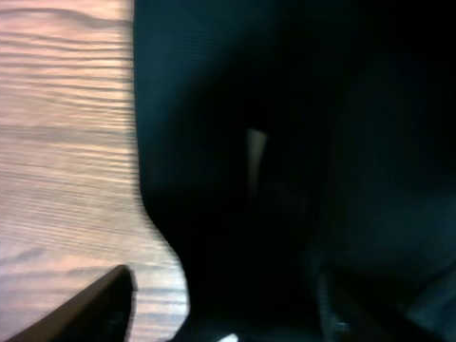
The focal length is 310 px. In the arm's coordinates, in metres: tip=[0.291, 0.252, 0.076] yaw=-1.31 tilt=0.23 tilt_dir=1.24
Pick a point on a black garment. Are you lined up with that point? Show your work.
Black garment: at (379, 85)
Where the gripper would land: (256, 185)
Error right in the image ≈ 0.059 m
Error up in the image ≈ 0.057 m
Image right, in the arm's axes = (cos(yaw), sin(yaw)) = (cos(-1.31), sin(-1.31)) = (0.258, -0.966)
Image up, in the arm's axes = (-sin(yaw), cos(yaw)) = (0.966, 0.258)
Move = error right * image right + error up * image up = 0.059 * (0.258, -0.966) + 0.057 * (0.966, 0.258) = (0.070, -0.042) m
New position = tip + move = (0.291, 0.252) + (0.070, -0.042) = (0.361, 0.210) m
Distance to move = sqrt(0.070^2 + (-0.042)^2) = 0.082 m
Lined up (within 0.02 m)? 0.082 >= 0.02, so no
